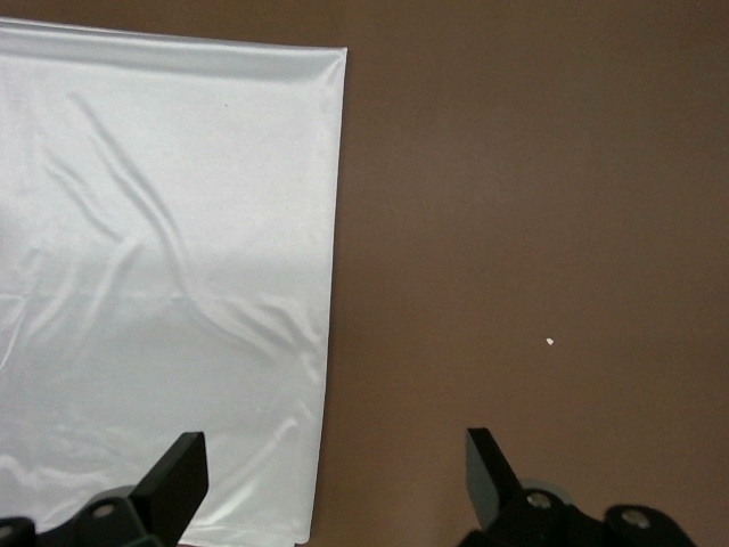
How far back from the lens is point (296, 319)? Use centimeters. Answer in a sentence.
The depth of point (296, 319) is 59.3 cm.

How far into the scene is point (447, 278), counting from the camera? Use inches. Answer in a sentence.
The depth of point (447, 278) is 23.2 in.

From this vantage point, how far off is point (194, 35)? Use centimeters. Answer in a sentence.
In camera coordinates, point (194, 35) has a depth of 54.4 cm.

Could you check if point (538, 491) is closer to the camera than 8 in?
Yes

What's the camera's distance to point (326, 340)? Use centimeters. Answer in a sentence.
The range from the camera to point (326, 340) is 59.6 cm.

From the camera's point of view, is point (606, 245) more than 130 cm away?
No

